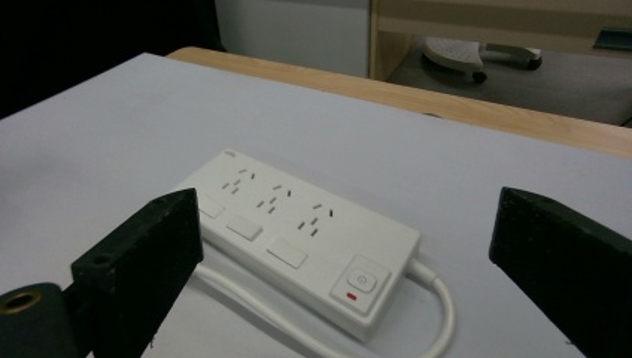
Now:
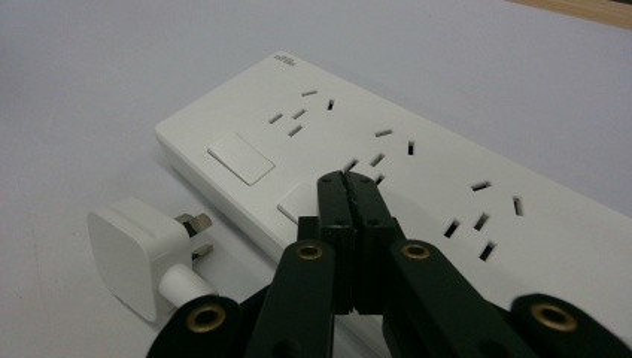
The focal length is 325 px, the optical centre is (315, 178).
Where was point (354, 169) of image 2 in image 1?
[262, 205]
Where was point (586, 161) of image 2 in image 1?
[385, 190]
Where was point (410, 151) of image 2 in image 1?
[288, 194]
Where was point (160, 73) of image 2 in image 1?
[157, 164]
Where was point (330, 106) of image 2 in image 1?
[252, 177]
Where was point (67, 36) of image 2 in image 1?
[93, 145]
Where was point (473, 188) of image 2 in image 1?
[313, 208]
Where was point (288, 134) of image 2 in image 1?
[231, 193]
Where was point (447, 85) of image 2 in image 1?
[323, 156]
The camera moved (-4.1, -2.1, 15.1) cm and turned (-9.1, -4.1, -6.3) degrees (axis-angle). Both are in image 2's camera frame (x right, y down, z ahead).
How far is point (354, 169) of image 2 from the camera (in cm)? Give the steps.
Match in image 1: (262, 205)
Lens distortion: small
Corrected for the turn = (262, 205) rotated by (9.1, 4.1, 6.3) degrees = (286, 149)
Parallax in x = 286 - 354 = -68 px
Pixels from centre = 286 - 315 = -29 px
Depth = (focal length · move right - pixels from centre · move ahead) / parallax = (325 · (-4.1) - (-29) · 15.1) / (-68) = (-1332.5 - (-437.9)) / (-68) = -894.6 / (-68) = 13.2 cm
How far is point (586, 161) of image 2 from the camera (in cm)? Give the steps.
Match in image 1: (385, 190)
Lens distortion: small
Corrected for the turn = (385, 190) rotated by (9.1, 4.1, 6.3) degrees = (411, 147)
Parallax in x = 411 - 586 = -175 px
Pixels from centre = 411 - 315 = 96 px
Depth = (focal length · move right - pixels from centre · move ahead) / parallax = (325 · (-4.1) - 96 · 15.1) / (-175) = (-1332.5 - 1449.6) / (-175) = -2782.1 / (-175) = 15.9 cm
